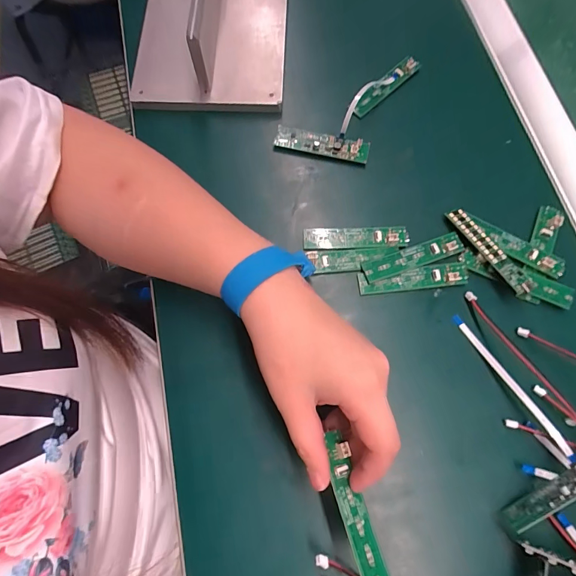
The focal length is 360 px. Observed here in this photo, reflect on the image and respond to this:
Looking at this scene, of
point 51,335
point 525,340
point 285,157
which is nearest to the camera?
point 51,335

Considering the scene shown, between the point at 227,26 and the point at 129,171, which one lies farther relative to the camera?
the point at 227,26

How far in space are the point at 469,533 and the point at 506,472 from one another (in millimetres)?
47

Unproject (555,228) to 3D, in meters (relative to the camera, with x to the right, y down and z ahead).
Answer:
(0.211, -0.046, 0.289)

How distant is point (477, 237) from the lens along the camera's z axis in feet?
0.93

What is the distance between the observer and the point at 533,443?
0.25 m

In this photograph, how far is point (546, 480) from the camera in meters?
0.24

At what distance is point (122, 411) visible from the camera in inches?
10.07

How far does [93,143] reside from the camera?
25.1cm

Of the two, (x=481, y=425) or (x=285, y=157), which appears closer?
(x=481, y=425)

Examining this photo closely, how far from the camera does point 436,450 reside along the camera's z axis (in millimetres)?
248

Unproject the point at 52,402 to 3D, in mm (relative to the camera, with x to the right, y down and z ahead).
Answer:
(-122, 60, 180)

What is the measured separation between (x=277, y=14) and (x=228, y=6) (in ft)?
0.15

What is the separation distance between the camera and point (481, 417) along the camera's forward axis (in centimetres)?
25.5

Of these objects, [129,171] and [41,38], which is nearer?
[129,171]

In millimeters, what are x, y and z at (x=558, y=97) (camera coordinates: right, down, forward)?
(241, -169, 328)

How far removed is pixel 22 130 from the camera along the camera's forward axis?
22.4 cm

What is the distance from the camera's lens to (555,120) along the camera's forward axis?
321mm

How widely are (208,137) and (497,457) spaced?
358 millimetres

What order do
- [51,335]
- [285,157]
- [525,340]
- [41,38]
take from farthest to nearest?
[41,38] → [285,157] → [525,340] → [51,335]

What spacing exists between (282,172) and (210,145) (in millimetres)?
89

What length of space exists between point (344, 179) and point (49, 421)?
267mm
